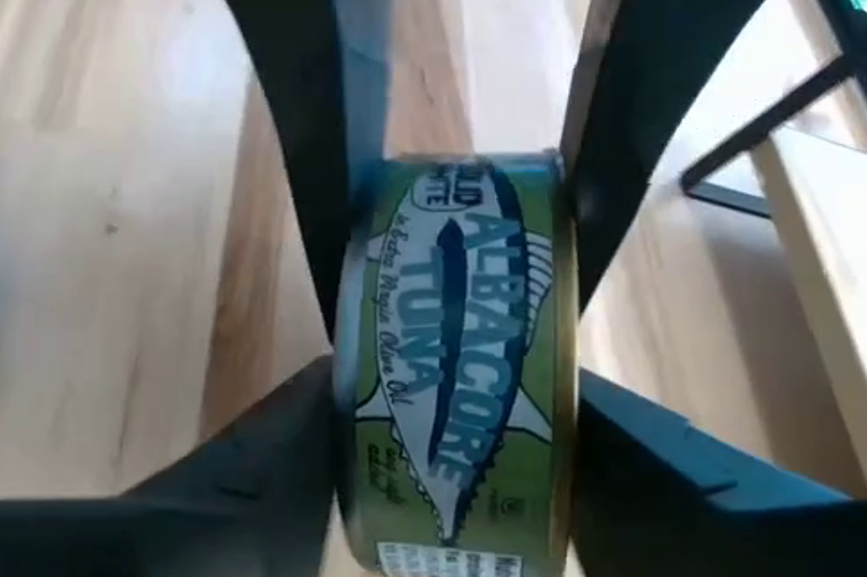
### The wooden board near (866, 213) is the target. Which way does the silver-lidded tin near (457, 293) have to move in the image to reach it, right or left?
1. right
2. left
1

### to bring the wooden board near (866, 213) to the silver-lidded tin near (457, 293), closer to camera or farther from camera?
1. farther
2. closer
2

